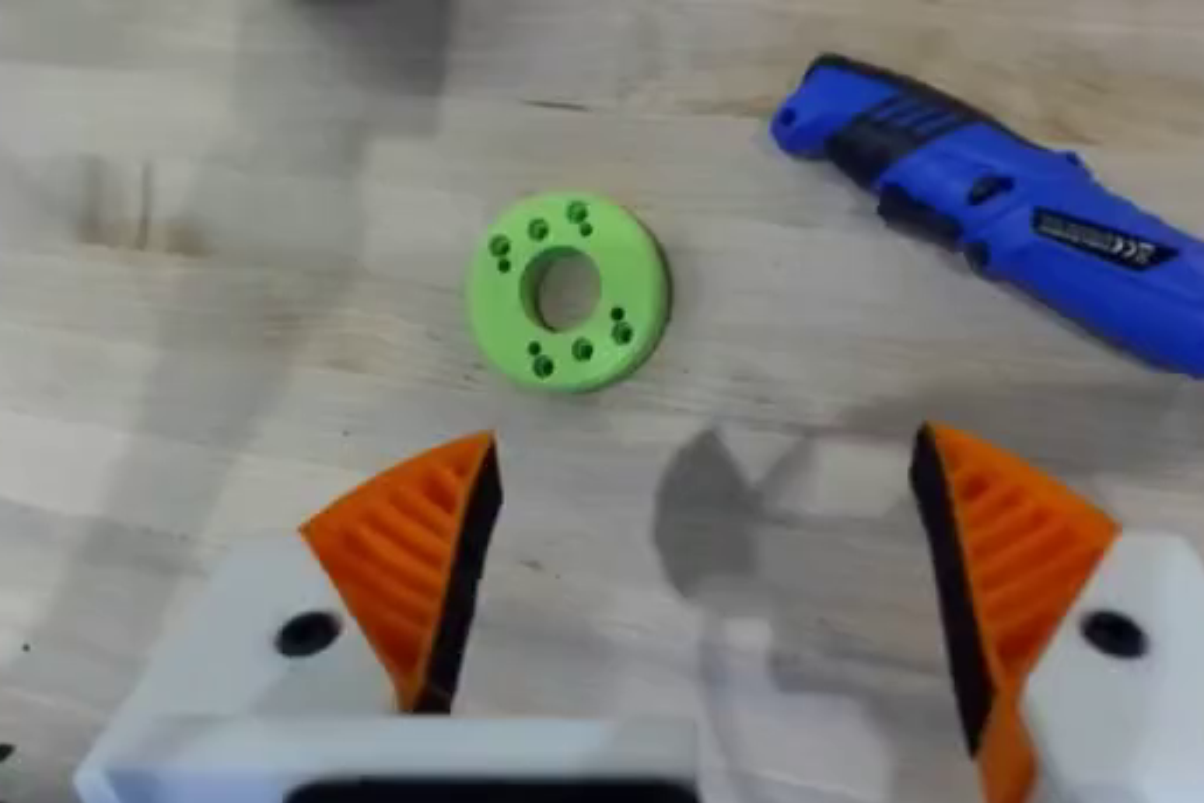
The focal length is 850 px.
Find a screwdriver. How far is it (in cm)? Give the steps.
Location: (1025, 215)
Edge pixels: (1021, 292), (1087, 171)
Span in pixels = √((1087 - 1021)² + (292 - 171)²) = 138 px
Real span ≈ 5.1 cm
Distance = focal length × real span / span in pixels = 850 × 5.1 / 138 = 31.4 cm
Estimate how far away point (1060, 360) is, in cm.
35.4
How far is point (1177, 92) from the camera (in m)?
0.351
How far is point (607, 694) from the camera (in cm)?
38.1
